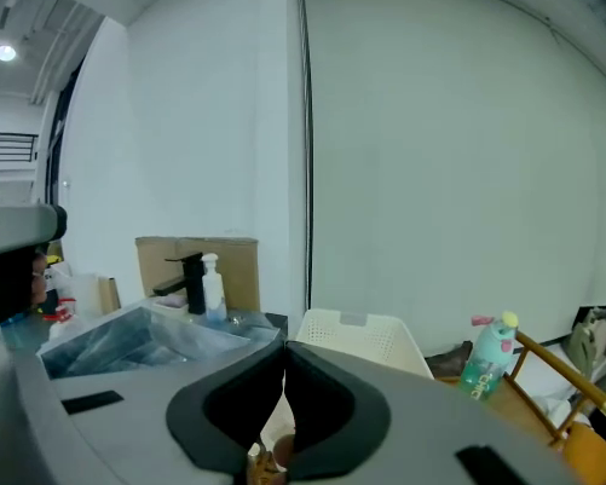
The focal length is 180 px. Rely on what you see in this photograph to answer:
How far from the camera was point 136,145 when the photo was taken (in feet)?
1.91

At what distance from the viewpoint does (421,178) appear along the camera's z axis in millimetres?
577

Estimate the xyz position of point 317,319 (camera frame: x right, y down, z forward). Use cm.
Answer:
(4.2, 21.0, 47.2)

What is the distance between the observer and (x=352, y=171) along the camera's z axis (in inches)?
24.36

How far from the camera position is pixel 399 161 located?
0.58m

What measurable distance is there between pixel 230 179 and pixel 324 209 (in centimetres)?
33.8

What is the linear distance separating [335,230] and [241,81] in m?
0.61

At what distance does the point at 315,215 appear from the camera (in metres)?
0.66

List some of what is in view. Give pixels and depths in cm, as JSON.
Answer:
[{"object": "basket", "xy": [361, 339], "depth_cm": 45.7}]

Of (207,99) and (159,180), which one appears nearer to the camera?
(207,99)

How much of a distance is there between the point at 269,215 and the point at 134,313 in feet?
1.72

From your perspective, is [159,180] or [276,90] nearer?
[276,90]

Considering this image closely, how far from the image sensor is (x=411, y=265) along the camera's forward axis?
2.042ft

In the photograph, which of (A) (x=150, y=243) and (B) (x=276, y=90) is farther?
(A) (x=150, y=243)

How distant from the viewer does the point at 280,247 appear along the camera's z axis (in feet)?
1.58

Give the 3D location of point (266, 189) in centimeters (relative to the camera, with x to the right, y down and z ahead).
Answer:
(-9.5, -14.2, 46.8)

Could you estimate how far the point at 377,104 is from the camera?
565 millimetres

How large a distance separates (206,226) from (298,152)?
381mm
